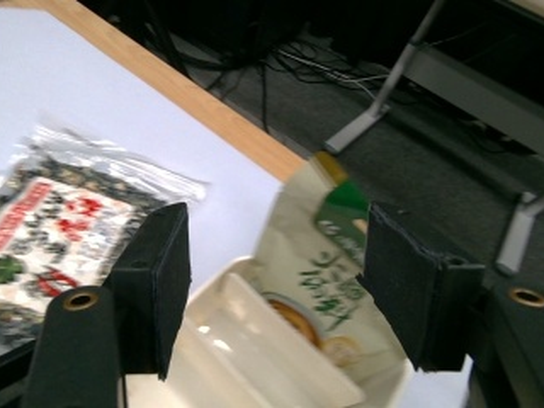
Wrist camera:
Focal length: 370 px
Operator: Kindly provide the distance between the beige packet at (311,274) and pixel (497,262). A rough figure will do.
Robot: My estimate is 1.38 m.
Operator: Which sits further from the lens, the white tray at (260,349) or the beige packet at (311,274)?
Robot: Farther: the white tray
Operator: Tell me which of pixel (170,323) and pixel (490,162) is more distant from the lens.
Robot: Pixel (490,162) is farther.
Operator: Pixel (157,94) closer than 0.3 m to the lens? Yes or no?
Robot: no
Operator: The white tray at (260,349) and pixel (170,323): distance? A rough figure will do.
Robot: It's about 0.25 m.
